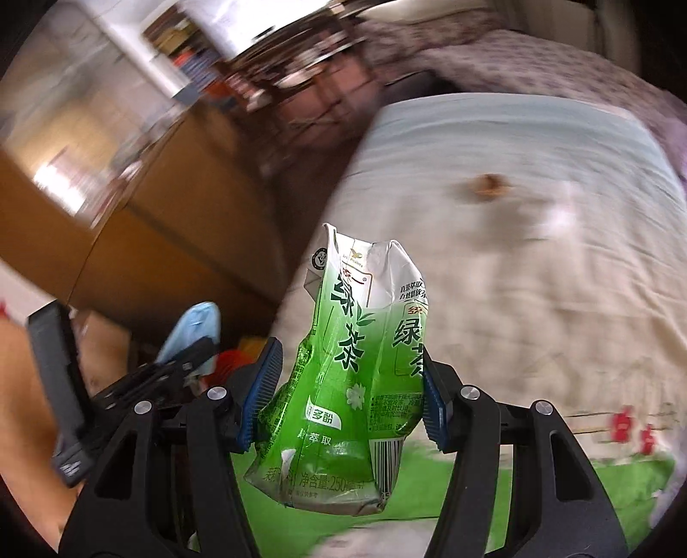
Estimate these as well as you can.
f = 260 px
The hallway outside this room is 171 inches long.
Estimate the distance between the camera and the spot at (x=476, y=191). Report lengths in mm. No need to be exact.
233 mm
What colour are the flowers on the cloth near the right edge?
Red
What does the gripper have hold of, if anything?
It is holding a crumpled green tea carton.
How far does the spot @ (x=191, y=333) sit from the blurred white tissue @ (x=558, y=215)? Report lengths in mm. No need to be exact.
334 mm
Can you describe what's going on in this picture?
A black gripper holds up a crumpled drink carton in front of a cloth-covered surface, with wooden furniture and a patterned bedspread or cover blurred in the background.
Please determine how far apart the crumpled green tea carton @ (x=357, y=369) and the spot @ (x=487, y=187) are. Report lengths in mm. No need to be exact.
219 mm
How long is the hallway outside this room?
The hallway outside this room is 171 inches long.
